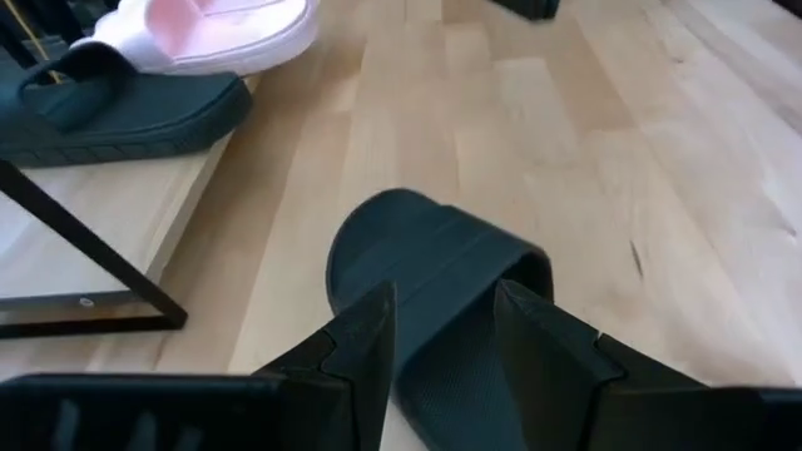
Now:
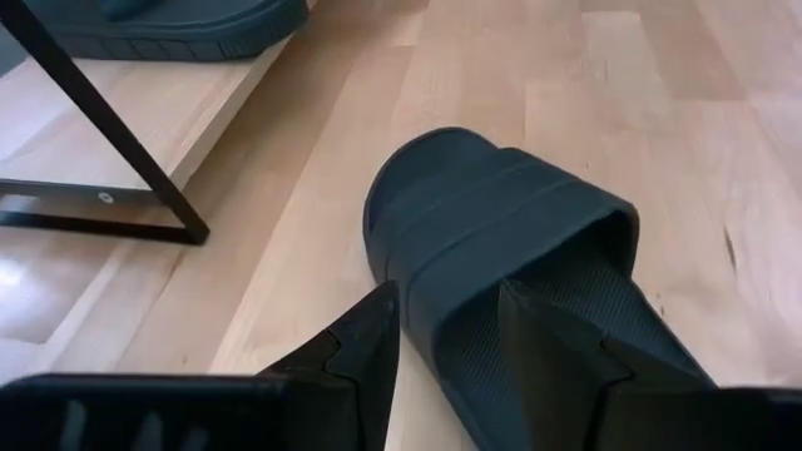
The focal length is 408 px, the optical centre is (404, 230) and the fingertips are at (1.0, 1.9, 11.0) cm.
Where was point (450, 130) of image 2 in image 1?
[393, 191]
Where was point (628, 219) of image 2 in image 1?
[539, 260]
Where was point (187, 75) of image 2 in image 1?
[147, 172]
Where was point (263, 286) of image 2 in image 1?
[245, 358]
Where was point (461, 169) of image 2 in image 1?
[406, 229]
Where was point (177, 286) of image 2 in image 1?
[165, 368]
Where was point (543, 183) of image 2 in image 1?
[471, 235]
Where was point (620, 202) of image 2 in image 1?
[530, 245]
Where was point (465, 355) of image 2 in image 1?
[429, 389]
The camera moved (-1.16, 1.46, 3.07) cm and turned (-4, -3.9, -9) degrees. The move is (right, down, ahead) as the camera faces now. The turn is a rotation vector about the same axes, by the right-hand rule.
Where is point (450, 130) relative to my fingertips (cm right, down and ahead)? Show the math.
Same point in image 1: (393, 191)
Lens distortion: small
Without the rotation = (393, 191) rotated by (4, 3.9, 9) degrees = (429, 163)
Parallax in y = 163 - 130 = 33 px
Pixels from centre = 163 - 230 = -67 px
Depth = (focal length * move down - pixels from centre * move ahead) / parallax = (408 * 1.46 - (-67) * 3.07) / 33 = (595.68 - (-205.69)) / 33 = 801.37 / 33 = 24.3 cm
Right of the camera = (x - centre x) * depth / focal length = (450 - 404) * 24.3 / 408 = 2.7 cm
Down from the camera = (y - centre y) * depth / focal length = (130 - 230) * 24.3 / 408 = -6.0 cm
Offset = (right, down, depth) - fingertips = (2.7, -6.0, 24.3) - (1.0, 1.9, 11.0) = (1.7, -7.9, 13.3) cm
Between the fingers? no
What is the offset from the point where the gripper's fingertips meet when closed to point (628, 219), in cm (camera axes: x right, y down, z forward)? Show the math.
Same point in image 1: (539, 260)
Lens distortion: small
Without the rotation = (539, 260) rotated by (4, 3.9, 9) degrees = (565, 255)
Parallax in x = 565 - 628 = -63 px
Pixels from centre = 565 - 404 = 161 px
Depth = (focal length * move right - pixels from centre * move ahead) / parallax = (408 * (-1.16) - 161 * 3.07) / (-63) = (-473.28 - 494.27) / (-63) = -967.55 / (-63) = 15.4 cm
Right of the camera = (x - centre x) * depth / focal length = (628 - 404) * 15.4 / 408 = 8.5 cm
Down from the camera = (y - centre y) * depth / focal length = (219 - 230) * 15.4 / 408 = -0.4 cm
Offset = (right, down, depth) - fingertips = (8.5, -0.4, 15.4) - (1.0, 1.9, 11.0) = (7.5, -2.3, 4.4) cm
Between the fingers? no
